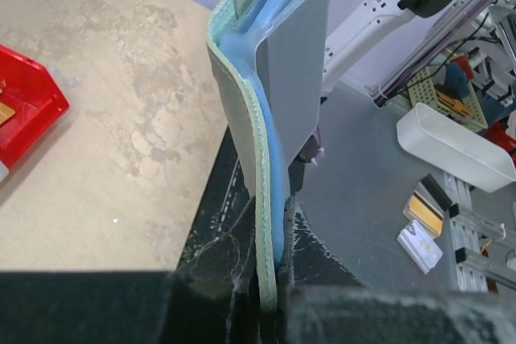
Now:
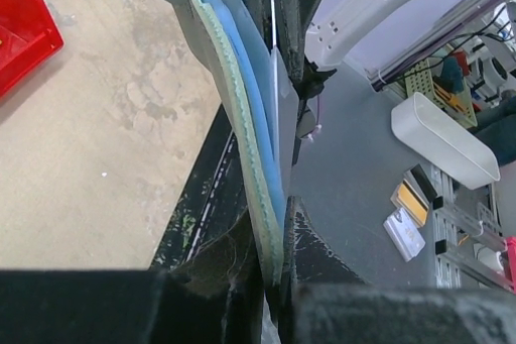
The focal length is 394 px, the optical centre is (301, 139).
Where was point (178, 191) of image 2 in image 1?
[187, 228]
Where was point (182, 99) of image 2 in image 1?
[185, 140]
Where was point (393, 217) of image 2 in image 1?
[406, 230]
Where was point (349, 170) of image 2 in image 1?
[356, 189]
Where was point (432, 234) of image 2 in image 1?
[451, 243]
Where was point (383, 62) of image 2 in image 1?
[382, 77]
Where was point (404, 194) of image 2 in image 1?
[416, 205]
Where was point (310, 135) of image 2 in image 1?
[314, 159]
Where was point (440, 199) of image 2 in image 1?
[456, 206]
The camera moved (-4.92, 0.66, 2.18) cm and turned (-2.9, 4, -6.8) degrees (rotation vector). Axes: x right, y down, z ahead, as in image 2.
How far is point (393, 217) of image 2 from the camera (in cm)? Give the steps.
In image 1: (406, 230)
Lens distortion: small
With the camera's turn undone = (406, 230) rotated by (2.9, -4, 6.8) degrees = (366, 218)
Disparity in x = 366 - 393 = -27 px
Pixels from centre = 366 - 301 = 65 px
Depth = (focal length * move right - pixels from centre * move ahead) / disparity = (394 * (-4.92) - 65 * 2.18) / (-27) = (-1938.48 - 141.7) / (-27) = -2080.18 / (-27) = 77.0 cm
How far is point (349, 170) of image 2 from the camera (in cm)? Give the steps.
In image 1: (356, 189)
Lens distortion: small
With the camera's turn undone = (356, 189) rotated by (2.9, -4, 6.8) degrees = (323, 173)
Disparity in x = 323 - 349 = -26 px
Pixels from centre = 323 - 301 = 22 px
Depth = (focal length * move right - pixels from centre * move ahead) / disparity = (394 * (-4.92) - 22 * 2.18) / (-26) = (-1938.48 - 47.96) / (-26) = -1986.44 / (-26) = 76.4 cm
